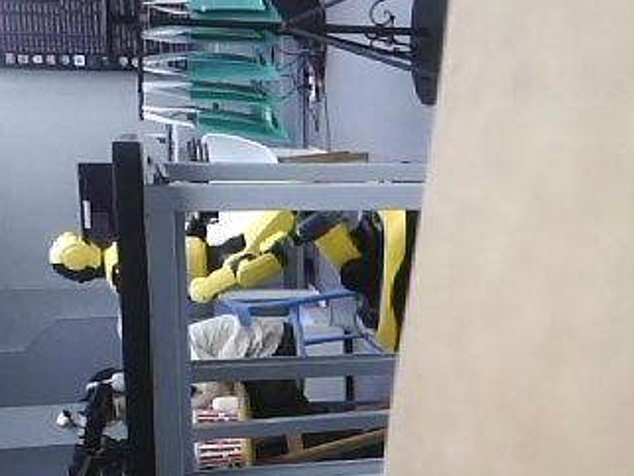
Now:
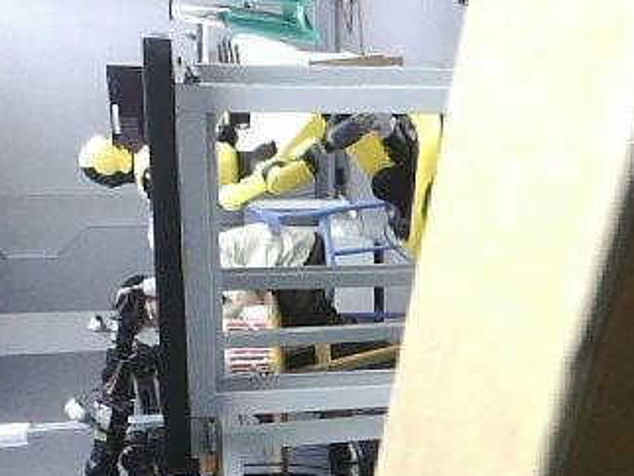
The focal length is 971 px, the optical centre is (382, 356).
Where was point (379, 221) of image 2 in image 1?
[348, 310]
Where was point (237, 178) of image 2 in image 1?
[206, 271]
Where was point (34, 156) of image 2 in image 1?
[4, 252]
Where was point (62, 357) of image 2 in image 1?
[28, 452]
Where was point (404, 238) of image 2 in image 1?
[373, 327]
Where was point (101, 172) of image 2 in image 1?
[71, 267]
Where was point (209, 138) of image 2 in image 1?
[179, 234]
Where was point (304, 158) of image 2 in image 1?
[273, 251]
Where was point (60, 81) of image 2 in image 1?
[30, 180]
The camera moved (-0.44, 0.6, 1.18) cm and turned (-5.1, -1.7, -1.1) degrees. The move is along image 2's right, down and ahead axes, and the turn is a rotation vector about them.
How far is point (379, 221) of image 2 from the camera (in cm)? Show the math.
Same point in image 1: (348, 310)
Lens distortion: small
With the camera's turn undone = (348, 310) rotated by (5.1, 1.7, 1.1) degrees = (378, 222)
Disparity in x = 378 − 379 = -1 px, too small to triangulate
Depth ≈ 354.4 cm
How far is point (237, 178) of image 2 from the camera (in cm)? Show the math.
Same point in image 1: (206, 271)
Lens distortion: small
With the camera's turn undone = (206, 271) rotated by (5.1, 1.7, 1.1) degrees = (236, 180)
Disparity in y = 180 − 178 = 2 px, too small to triangulate
Depth ≈ 338.2 cm
